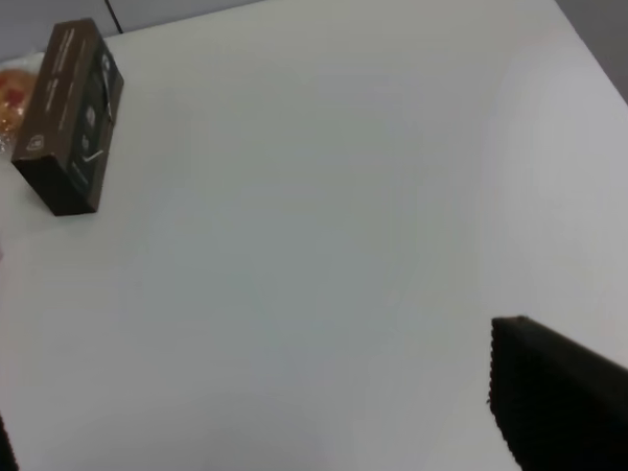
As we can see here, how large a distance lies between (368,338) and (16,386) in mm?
180

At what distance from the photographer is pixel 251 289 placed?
34.5cm

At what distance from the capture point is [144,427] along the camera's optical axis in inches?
12.00

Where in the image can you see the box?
(72, 115)

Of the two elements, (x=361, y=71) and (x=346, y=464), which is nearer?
(x=346, y=464)

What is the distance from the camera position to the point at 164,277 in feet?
1.18

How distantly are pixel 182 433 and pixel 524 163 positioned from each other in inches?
9.44

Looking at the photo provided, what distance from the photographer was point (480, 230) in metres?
0.35

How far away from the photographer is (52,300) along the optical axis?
35.8cm

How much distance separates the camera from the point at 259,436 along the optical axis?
294mm

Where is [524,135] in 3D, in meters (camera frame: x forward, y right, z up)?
(0.388, 0.127, 0.061)

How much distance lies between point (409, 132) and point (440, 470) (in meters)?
0.21

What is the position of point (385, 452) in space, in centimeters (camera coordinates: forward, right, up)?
(28.1, 3.1, -9.6)

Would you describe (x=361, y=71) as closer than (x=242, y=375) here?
No

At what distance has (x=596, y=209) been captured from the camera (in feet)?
1.14

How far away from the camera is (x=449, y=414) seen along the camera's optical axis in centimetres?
28.7

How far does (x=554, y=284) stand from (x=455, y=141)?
113 mm
